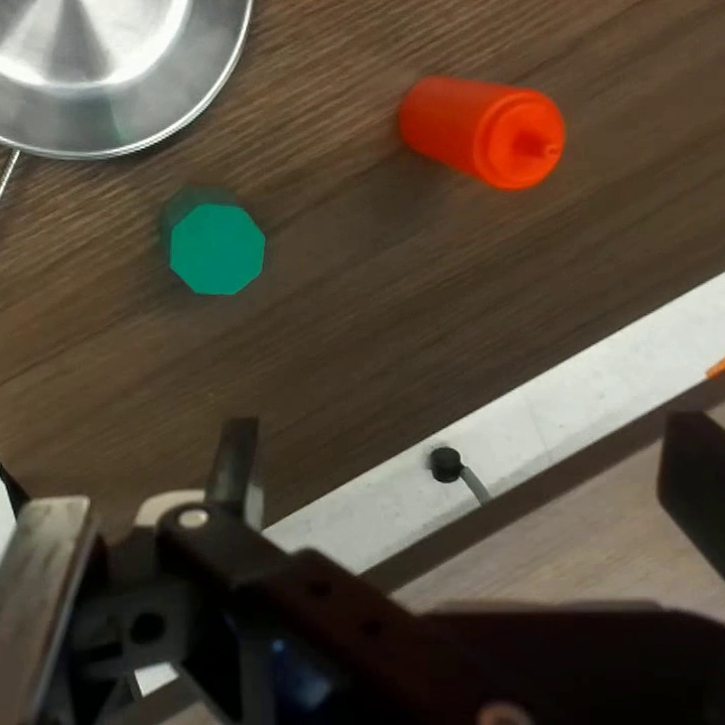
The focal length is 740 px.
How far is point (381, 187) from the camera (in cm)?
33.8
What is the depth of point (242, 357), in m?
0.353
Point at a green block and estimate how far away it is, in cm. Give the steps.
Location: (215, 249)
Opposite edges: (170, 199), (249, 283)
Apparent size = √((249 - 170)² + (283 - 199)²) = 115 px
Actual size ≈ 4.8 cm
Depth = focal length × actual size / apparent size = 740 × 4.8 / 115 = 30.9 cm
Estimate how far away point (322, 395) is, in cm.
37.2
